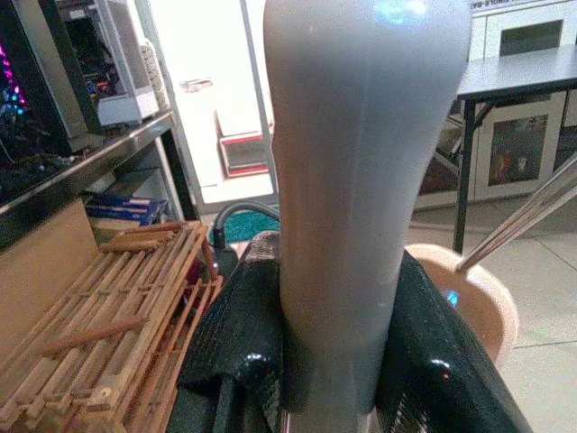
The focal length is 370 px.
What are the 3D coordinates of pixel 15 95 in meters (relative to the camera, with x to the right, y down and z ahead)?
(-0.634, -0.280, 0.842)

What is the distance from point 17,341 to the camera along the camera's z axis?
0.666 meters

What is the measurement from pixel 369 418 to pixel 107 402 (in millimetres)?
548

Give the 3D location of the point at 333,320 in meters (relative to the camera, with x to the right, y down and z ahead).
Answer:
(0.007, 0.017, 0.059)

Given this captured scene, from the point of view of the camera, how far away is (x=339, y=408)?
0.228ft

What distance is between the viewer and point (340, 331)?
0.061 meters

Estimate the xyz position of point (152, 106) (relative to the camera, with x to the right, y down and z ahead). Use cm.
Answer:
(-50.6, -40.1, 133.7)

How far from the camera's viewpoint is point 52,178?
0.801 m

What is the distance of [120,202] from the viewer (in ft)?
3.700

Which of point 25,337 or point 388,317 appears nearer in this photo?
point 388,317

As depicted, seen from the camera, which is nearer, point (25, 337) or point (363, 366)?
point (363, 366)

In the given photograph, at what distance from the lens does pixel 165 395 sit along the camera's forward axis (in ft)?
2.436

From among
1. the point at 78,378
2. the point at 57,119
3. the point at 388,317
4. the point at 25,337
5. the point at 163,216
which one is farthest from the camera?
the point at 163,216

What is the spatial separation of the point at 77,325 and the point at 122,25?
1.003 meters

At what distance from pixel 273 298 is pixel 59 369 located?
66.3 centimetres

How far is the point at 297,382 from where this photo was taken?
7.1 cm

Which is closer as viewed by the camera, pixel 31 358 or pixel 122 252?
pixel 31 358

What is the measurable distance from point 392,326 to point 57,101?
3.345 ft

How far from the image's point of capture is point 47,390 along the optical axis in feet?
1.786

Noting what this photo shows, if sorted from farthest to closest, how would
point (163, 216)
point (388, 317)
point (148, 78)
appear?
point (148, 78) > point (163, 216) > point (388, 317)

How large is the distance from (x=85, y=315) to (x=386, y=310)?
2.549 feet

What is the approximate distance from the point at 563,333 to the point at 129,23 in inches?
64.37

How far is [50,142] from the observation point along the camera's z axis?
2.846ft
